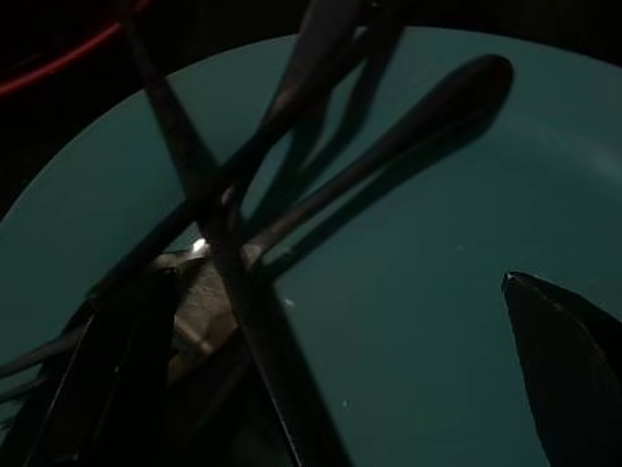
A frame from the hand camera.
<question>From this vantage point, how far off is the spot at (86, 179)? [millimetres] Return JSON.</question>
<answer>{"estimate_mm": 149}</answer>
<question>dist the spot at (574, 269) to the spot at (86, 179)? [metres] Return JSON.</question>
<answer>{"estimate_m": 0.13}</answer>
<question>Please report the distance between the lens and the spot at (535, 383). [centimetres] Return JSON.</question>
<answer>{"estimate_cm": 10}</answer>
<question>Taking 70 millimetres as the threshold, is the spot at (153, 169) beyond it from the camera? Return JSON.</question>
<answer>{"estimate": true}</answer>
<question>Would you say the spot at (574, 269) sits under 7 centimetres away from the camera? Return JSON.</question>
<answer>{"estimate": false}</answer>
